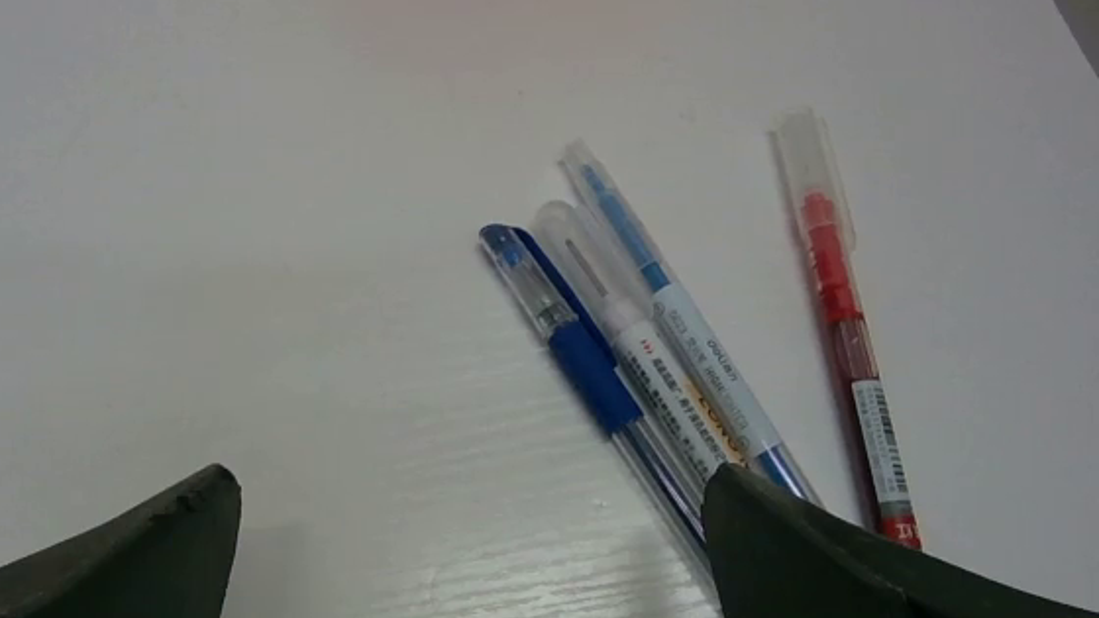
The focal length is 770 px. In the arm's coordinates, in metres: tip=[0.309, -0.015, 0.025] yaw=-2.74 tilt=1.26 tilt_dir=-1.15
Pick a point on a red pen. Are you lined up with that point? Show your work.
Red pen: pixel (817, 199)
Going straight down, the gripper lands at: (482, 530)
Offset right in the picture ≈ 0.094 m
Offset up in the picture ≈ 0.089 m
Picture right, in the arm's axes = (cos(yaw), sin(yaw)) = (cos(-2.74), sin(-2.74)) = (-0.920, -0.391)
Picture up, in the arm's axes = (-sin(yaw), cos(yaw)) = (0.391, -0.920)
Move = offset right × picture right + offset up × picture up = 0.094 × (-0.920, -0.391) + 0.089 × (0.391, -0.920) = (-0.052, -0.119) m
Target = tip + move = (0.309, -0.015) + (-0.052, -0.119) = (0.257, -0.134) m
Length of the move = √((-0.052)² + (-0.119)²) = 0.130 m
Lined up (within 0.02 m)? 0.130 ≥ 0.02, so no
